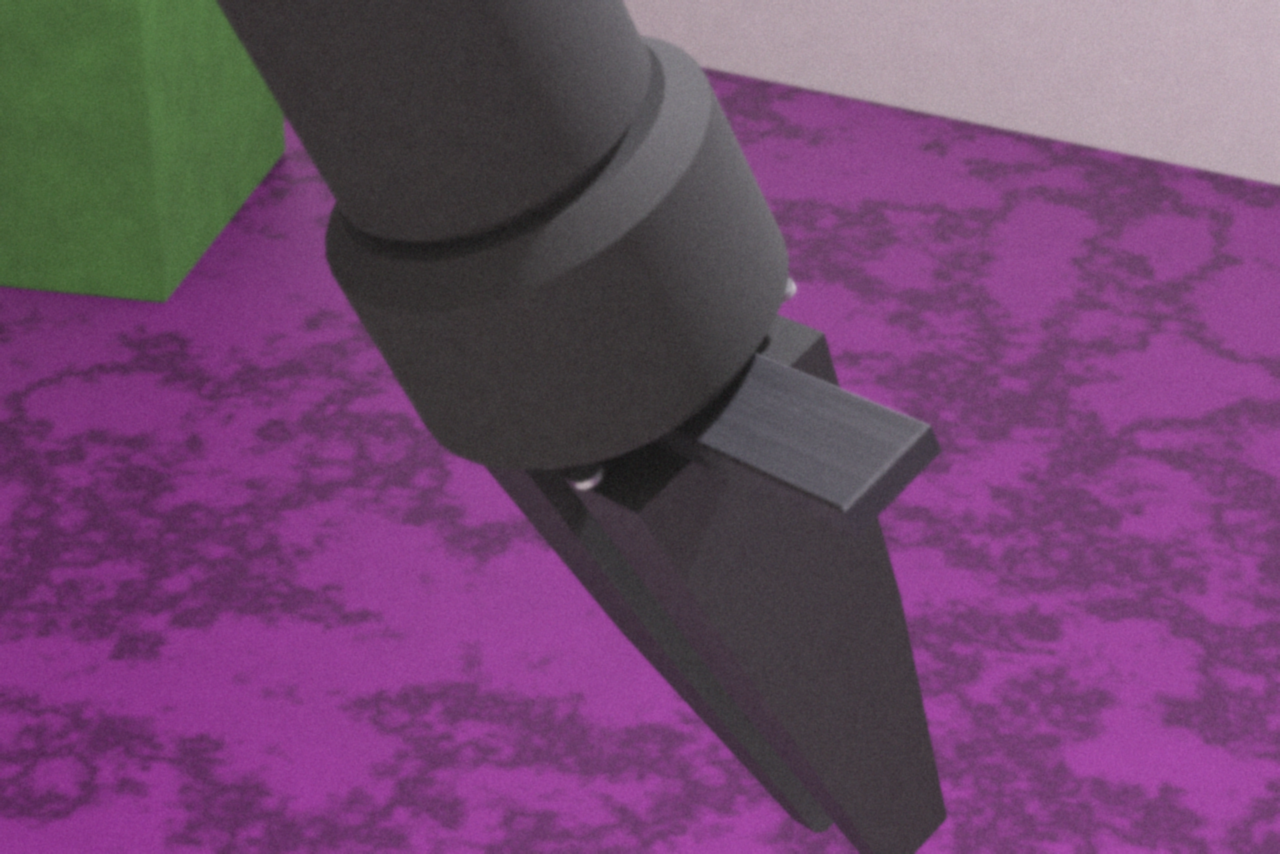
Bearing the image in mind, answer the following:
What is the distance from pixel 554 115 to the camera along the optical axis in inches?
14.45

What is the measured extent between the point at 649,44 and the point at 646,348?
0.153 feet

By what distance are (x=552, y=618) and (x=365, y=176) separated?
2.190 metres

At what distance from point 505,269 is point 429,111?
0.084 feet

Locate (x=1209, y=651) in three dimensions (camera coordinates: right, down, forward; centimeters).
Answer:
(52.1, 20.5, 251.0)

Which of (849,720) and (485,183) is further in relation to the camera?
(849,720)

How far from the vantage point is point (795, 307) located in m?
3.110

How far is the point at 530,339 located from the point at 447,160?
0.029 m

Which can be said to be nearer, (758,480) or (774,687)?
(758,480)

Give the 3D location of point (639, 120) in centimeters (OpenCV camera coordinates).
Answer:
(0.0, -4.3, 38.3)

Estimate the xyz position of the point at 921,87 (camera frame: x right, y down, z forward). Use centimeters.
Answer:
(36.8, -44.4, 359.2)

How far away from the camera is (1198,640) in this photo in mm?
2525

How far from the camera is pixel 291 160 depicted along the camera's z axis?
3459 millimetres

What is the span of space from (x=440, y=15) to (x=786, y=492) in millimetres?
82

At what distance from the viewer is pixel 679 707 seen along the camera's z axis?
242.8 cm

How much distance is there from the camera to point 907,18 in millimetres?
3558

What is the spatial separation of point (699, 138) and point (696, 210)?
0.033 ft

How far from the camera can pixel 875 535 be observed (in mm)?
435

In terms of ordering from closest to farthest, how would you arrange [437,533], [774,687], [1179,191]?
[774,687] < [437,533] < [1179,191]

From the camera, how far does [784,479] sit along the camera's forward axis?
38.0 cm

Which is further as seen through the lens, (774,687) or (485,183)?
(774,687)

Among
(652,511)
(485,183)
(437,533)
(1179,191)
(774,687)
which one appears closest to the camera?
(485,183)

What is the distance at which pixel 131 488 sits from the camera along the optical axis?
2.753 meters
